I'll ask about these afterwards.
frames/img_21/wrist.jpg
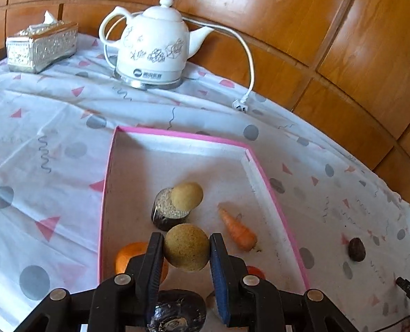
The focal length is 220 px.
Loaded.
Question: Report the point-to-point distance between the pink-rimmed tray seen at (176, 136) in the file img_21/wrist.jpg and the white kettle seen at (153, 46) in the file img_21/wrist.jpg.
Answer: Going straight from the pink-rimmed tray seen at (176, 136) in the file img_21/wrist.jpg to the white kettle seen at (153, 46) in the file img_21/wrist.jpg covers 8.1 inches.

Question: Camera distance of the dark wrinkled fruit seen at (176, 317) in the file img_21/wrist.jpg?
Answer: The distance between the lens and the dark wrinkled fruit seen at (176, 317) in the file img_21/wrist.jpg is 4.6 inches.

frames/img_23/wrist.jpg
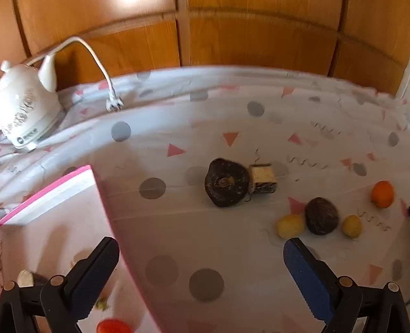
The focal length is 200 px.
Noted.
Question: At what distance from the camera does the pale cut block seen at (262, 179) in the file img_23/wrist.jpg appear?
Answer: The pale cut block seen at (262, 179) in the file img_23/wrist.jpg lies at roughly 7.8 inches from the camera.

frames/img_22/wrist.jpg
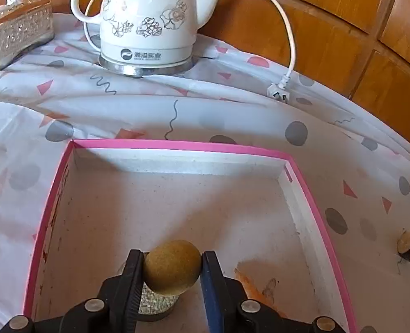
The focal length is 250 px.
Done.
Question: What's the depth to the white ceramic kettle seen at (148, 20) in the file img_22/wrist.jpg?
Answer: In camera coordinates, the white ceramic kettle seen at (148, 20) in the file img_22/wrist.jpg has a depth of 11.0 inches.

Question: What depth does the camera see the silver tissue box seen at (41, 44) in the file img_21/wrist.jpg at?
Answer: The silver tissue box seen at (41, 44) in the file img_21/wrist.jpg is at a depth of 12.1 inches.

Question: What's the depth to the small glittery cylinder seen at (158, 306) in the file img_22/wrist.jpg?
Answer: From where the picture was taken, the small glittery cylinder seen at (158, 306) in the file img_22/wrist.jpg is about 4.2 inches away.

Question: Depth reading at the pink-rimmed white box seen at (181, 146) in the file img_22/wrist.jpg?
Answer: Along the camera's viewing axis, the pink-rimmed white box seen at (181, 146) in the file img_22/wrist.jpg is 7.8 inches out.

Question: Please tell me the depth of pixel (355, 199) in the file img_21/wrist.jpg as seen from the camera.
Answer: Relative to the camera, pixel (355, 199) in the file img_21/wrist.jpg sits at a depth of 16.7 inches.

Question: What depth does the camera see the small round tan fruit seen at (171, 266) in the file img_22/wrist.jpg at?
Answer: Measured from the camera, the small round tan fruit seen at (171, 266) in the file img_22/wrist.jpg is 3.8 inches away.

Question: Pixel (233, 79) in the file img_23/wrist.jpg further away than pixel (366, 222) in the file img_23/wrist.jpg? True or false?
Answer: true

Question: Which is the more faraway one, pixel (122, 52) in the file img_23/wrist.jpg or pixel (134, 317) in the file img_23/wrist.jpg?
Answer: Between pixel (122, 52) in the file img_23/wrist.jpg and pixel (134, 317) in the file img_23/wrist.jpg, the object deeper in the scene is pixel (122, 52) in the file img_23/wrist.jpg.

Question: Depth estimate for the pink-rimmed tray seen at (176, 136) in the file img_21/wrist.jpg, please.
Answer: The distance from the camera to the pink-rimmed tray seen at (176, 136) in the file img_21/wrist.jpg is 10.7 inches.

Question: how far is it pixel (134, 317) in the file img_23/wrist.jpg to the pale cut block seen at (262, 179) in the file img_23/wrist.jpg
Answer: The distance from pixel (134, 317) in the file img_23/wrist.jpg to the pale cut block seen at (262, 179) in the file img_23/wrist.jpg is 7.2 inches.

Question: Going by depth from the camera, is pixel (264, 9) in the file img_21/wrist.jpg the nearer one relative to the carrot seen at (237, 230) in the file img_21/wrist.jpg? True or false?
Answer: false

